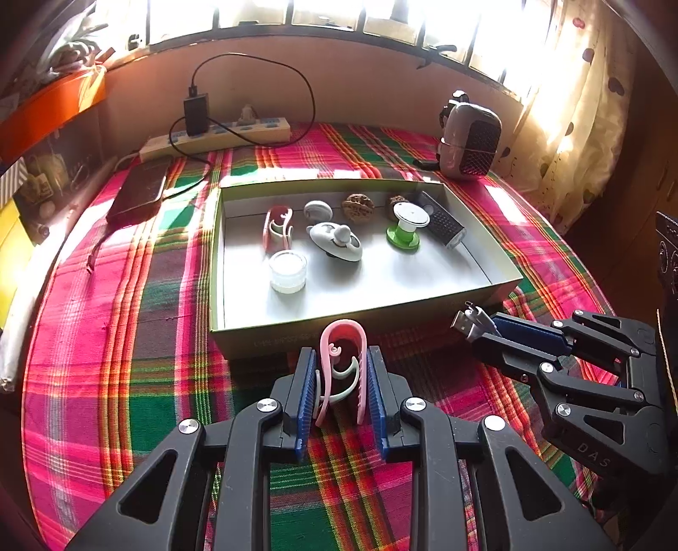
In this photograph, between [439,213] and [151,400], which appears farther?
[439,213]

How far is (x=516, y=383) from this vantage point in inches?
6.45

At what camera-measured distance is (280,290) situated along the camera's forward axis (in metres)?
0.185

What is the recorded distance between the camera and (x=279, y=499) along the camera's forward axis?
10.4 centimetres

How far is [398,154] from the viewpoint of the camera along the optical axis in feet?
1.325

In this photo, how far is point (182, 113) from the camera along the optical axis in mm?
355

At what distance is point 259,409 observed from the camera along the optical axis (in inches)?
2.99

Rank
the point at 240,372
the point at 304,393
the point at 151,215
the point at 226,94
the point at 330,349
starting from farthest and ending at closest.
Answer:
the point at 226,94 > the point at 151,215 > the point at 240,372 > the point at 330,349 > the point at 304,393

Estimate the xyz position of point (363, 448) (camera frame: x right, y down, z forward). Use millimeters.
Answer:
(14, 91, 129)

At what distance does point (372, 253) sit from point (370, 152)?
254mm

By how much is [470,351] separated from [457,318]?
55mm

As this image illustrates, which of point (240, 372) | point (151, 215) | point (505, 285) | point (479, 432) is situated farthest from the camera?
point (151, 215)

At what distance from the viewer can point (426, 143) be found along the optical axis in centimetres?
48.9

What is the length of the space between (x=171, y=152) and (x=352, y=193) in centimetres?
30.4

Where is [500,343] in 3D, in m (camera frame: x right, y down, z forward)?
(0.088, 0.030, 0.120)

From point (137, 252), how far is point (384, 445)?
0.825 ft

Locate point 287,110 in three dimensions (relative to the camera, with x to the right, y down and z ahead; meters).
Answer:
(-0.103, -0.358, 0.432)

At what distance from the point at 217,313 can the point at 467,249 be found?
244mm

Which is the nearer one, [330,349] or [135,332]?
[330,349]

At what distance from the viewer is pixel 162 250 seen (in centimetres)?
19.8

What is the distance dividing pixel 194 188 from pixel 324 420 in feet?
0.940

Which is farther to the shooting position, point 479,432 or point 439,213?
point 439,213

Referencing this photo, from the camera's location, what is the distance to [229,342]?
13.1 cm
